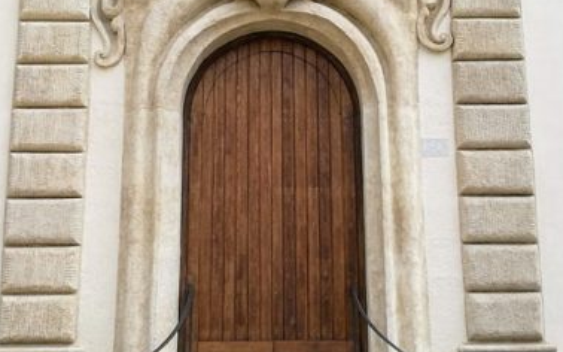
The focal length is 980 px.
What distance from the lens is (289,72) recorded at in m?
9.60

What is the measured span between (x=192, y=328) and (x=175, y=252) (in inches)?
28.9

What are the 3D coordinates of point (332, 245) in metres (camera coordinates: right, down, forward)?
(0.49, 0.65, 9.21)

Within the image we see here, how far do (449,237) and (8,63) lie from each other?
4470mm

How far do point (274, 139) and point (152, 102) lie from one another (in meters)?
1.22

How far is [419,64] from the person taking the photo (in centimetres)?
929

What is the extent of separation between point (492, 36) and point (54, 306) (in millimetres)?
4772

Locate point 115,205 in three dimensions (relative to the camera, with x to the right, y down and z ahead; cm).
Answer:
(-153, 27, 902)

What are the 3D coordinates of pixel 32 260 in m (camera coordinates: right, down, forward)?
(-2.24, 0.75, 8.84)

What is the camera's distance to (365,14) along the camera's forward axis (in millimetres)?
9255

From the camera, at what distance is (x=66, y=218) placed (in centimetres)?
891

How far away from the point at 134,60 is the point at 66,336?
264 centimetres

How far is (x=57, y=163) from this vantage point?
9.02 metres

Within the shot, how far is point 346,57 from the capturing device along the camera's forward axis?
9425 mm

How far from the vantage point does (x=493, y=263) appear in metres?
8.80

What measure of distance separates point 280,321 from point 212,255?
88cm

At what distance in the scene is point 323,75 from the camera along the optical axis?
9.60 meters

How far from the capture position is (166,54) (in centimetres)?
928
